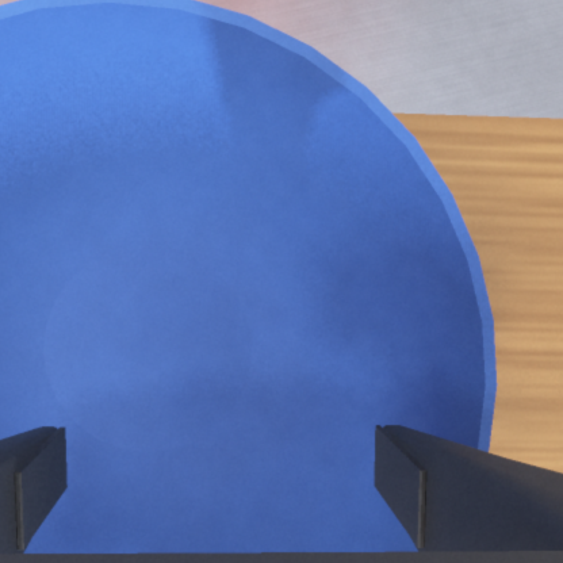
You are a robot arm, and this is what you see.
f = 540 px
[request] Before grasping the bowl seen at (131, 276), should you move the gripper right? (yes/no)
[reply] No
[request] My camera shows the bowl seen at (131, 276); should I move up or down in this frame to point straight at it?
[reply] up
[request] In the end effector's frame, what displacement reaches point (293, 372) (cm)? Number only. Count right and down and forward as positive.
[reply] +2.7, -1.4, +4.9
[request] Operator question: is point (164, 237) on the right of the gripper? (yes/no)
[reply] No
[request] in gripper frame, up/down to point (164, 237) (cm)? Number only. Use signs: + is down.
[reply] -6.4
